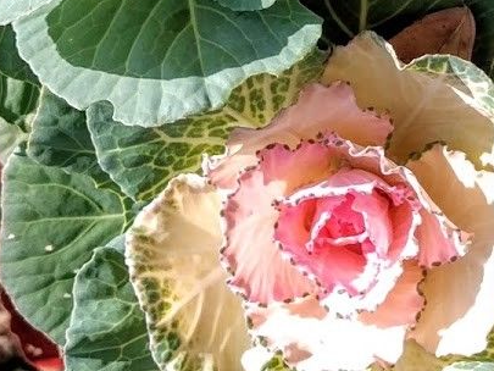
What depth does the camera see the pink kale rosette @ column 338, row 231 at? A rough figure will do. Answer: Maybe 21 in.
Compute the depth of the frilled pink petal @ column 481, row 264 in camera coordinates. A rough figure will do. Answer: I'd estimate 22 in.
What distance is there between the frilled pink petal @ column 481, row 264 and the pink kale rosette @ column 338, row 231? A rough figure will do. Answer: Around 2 in, point to point.
